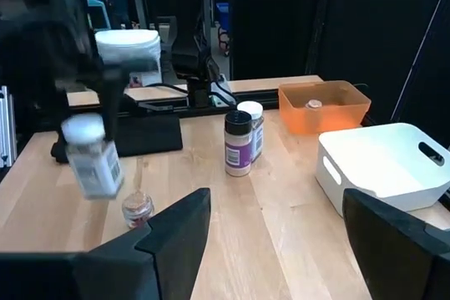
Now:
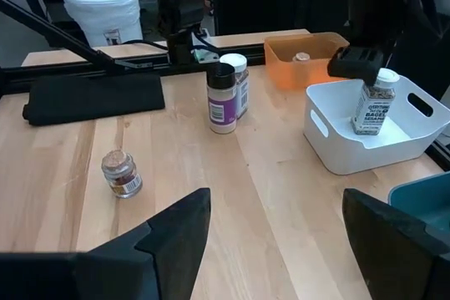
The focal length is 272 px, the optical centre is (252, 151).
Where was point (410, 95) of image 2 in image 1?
[420, 144]
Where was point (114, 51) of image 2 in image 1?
[138, 93]
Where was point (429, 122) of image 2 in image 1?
[441, 171]
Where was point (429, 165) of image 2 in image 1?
[444, 214]
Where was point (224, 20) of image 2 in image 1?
[238, 63]
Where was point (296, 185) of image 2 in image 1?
[309, 231]
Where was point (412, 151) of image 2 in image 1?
[426, 200]
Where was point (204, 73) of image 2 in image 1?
[221, 117]
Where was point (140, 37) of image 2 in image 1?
[160, 78]
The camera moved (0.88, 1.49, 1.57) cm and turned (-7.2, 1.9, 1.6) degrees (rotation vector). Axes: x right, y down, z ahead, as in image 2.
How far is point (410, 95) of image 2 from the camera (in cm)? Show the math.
Match in image 1: (420, 144)
Lens distortion: small
Corrected for the turn = (420, 144) rotated by (7.2, -1.9, -1.6) degrees = (409, 105)
Parallax in y = 105 - 95 = 10 px
Pixels from centre = 105 - 151 = -46 px
Depth = (focal length · move down - pixels from centre · move ahead) / parallax = (272 · 1.49 - (-46) · 1.57) / 10 = (405.28 - (-72.22)) / 10 = 477.5 / 10 = 47.8 cm
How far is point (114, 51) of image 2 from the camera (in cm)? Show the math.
Match in image 1: (138, 93)
Lens distortion: small
Corrected for the turn = (138, 93) rotated by (7.2, -1.9, -1.6) degrees = (121, 58)
Parallax in x = 121 - 114 = 7 px, too small to triangulate
Depth by eye ≈ 66.6 cm
